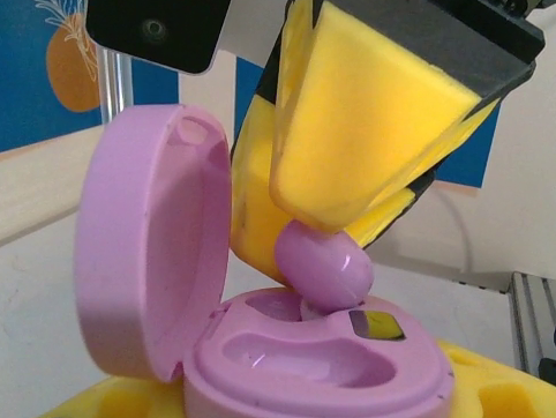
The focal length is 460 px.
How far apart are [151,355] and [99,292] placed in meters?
0.01

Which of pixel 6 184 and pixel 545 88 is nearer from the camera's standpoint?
pixel 545 88

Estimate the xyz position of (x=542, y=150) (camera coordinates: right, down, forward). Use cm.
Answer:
(37.7, -8.3, 61.5)

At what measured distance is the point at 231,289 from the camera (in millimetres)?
613

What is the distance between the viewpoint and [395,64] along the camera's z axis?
80 millimetres

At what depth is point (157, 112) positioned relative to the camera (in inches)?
2.43

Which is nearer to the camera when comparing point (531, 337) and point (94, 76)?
point (531, 337)

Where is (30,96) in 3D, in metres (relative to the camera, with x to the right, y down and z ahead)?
(-0.373, -0.171, 0.707)

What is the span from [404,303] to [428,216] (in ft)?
0.58

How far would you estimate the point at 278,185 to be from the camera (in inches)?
3.22

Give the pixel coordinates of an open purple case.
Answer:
(323, 379)

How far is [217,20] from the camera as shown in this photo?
0.477ft

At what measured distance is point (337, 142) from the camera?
0.08 metres

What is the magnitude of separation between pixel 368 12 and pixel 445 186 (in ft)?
2.13

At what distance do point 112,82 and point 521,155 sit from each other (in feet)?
2.29

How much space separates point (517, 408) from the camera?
0.07m

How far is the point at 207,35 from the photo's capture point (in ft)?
0.49

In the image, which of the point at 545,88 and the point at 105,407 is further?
the point at 545,88
